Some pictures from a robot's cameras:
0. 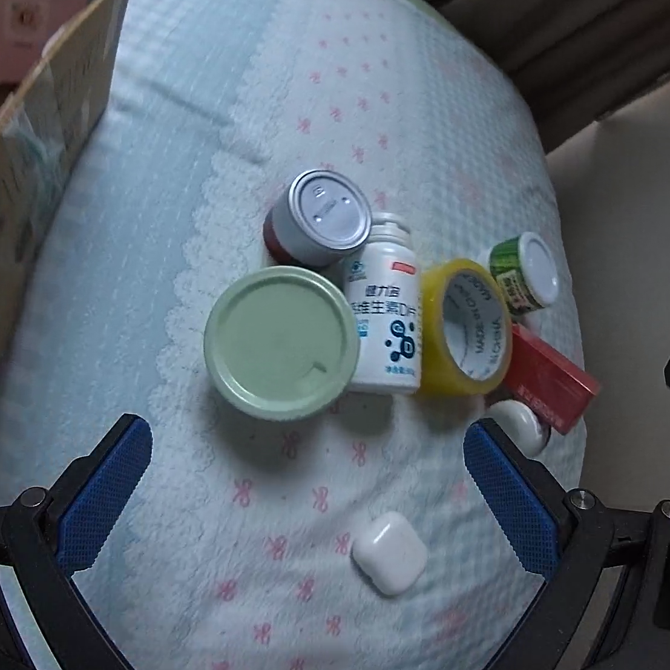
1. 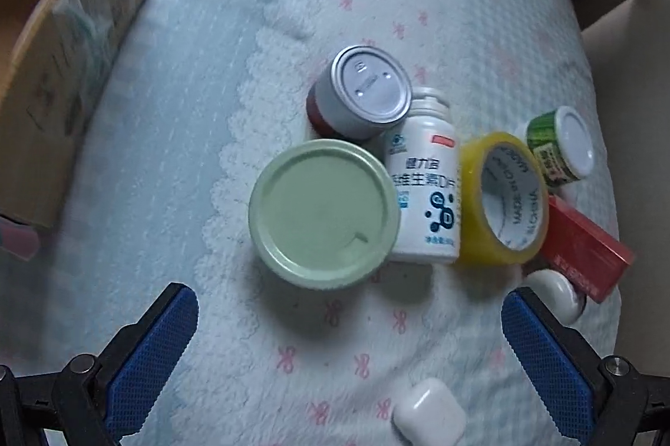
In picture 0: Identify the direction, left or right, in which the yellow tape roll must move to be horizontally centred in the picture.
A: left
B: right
A

